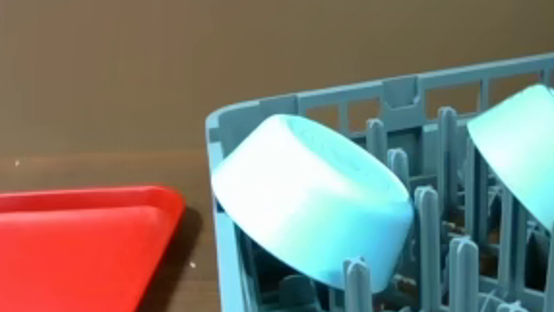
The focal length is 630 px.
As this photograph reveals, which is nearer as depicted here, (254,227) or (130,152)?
(254,227)

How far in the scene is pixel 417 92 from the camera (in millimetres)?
481

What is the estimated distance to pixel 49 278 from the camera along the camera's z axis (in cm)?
47.1

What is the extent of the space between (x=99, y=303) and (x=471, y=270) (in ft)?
0.844

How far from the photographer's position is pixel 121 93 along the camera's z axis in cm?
65.8

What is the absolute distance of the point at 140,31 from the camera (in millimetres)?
626

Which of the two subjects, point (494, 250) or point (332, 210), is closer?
point (332, 210)

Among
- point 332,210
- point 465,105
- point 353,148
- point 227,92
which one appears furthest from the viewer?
point 227,92

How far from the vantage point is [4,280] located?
477 millimetres

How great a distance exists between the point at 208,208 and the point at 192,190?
1.48 inches

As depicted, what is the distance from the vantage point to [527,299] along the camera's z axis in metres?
0.365

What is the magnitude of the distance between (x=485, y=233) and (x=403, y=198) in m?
0.126

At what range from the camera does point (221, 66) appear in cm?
62.8

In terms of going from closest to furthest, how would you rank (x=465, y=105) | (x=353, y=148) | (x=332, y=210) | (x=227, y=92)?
(x=332, y=210) → (x=353, y=148) → (x=465, y=105) → (x=227, y=92)

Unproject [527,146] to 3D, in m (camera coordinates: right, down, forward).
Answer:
(0.132, -0.005, 0.323)

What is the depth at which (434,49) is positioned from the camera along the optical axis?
0.584m

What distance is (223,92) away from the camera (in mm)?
638

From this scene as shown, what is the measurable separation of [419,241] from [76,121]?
43.9cm

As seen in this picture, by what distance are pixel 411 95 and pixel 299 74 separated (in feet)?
0.527

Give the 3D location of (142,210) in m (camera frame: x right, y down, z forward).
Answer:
(-0.114, 0.046, 0.547)

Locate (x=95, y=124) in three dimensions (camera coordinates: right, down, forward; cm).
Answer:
(-18.9, -3.3, 67.7)

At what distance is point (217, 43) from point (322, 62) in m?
0.103

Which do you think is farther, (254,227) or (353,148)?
(353,148)
